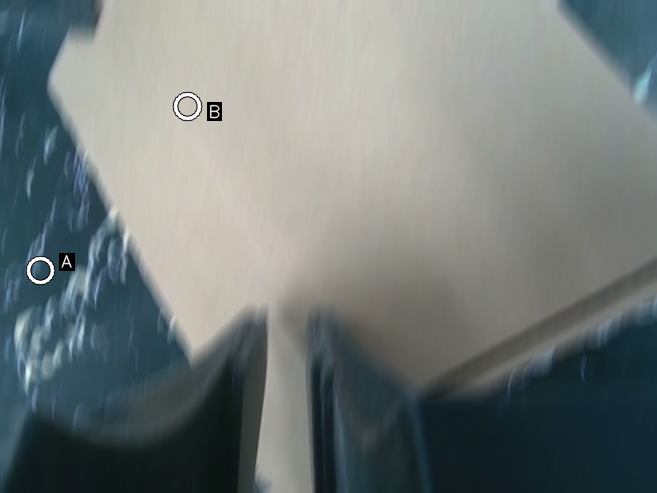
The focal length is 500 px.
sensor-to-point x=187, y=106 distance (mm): 174
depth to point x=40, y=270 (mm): 297
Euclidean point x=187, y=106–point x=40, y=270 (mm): 189
